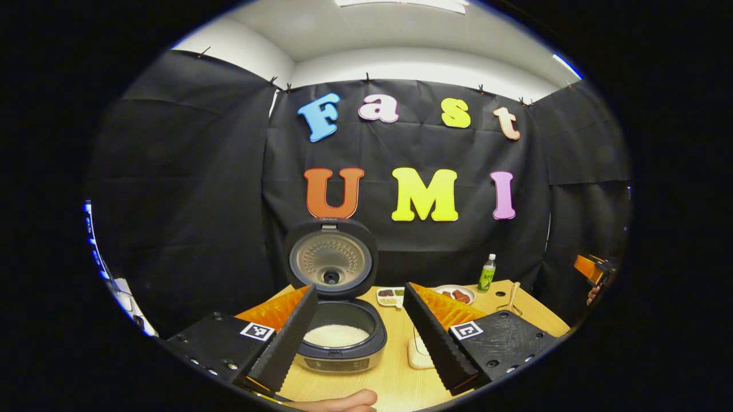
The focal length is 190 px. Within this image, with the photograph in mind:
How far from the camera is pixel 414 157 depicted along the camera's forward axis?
87.9cm

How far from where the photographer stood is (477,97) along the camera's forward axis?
817mm

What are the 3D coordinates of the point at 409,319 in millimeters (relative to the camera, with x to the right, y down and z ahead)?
(151, 438, 508)

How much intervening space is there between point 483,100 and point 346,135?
38.16 inches

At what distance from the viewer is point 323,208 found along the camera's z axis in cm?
89.8

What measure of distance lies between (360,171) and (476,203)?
0.63 metres

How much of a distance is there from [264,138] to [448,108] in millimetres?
1092

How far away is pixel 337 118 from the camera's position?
0.91 m

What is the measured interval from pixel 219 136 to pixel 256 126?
0.25 metres

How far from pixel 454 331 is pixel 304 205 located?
0.92 metres

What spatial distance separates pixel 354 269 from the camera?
0.40 meters

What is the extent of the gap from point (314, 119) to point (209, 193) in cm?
73.0

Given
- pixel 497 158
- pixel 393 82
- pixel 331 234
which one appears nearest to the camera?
pixel 331 234

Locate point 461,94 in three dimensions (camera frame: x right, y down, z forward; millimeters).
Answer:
(621, -831, 828)

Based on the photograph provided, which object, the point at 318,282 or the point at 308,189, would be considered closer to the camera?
the point at 318,282

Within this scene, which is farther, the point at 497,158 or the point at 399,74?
the point at 399,74

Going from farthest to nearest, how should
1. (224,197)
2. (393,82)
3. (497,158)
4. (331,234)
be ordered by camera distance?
(393,82)
(497,158)
(224,197)
(331,234)

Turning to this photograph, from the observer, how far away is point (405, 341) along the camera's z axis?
382mm

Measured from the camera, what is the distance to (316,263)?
1.290 feet

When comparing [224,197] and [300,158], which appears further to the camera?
[300,158]

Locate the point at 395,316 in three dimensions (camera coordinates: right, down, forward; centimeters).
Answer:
(10.5, 43.5, 52.8)

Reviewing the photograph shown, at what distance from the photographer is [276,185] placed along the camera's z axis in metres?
0.89

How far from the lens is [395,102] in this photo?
884mm
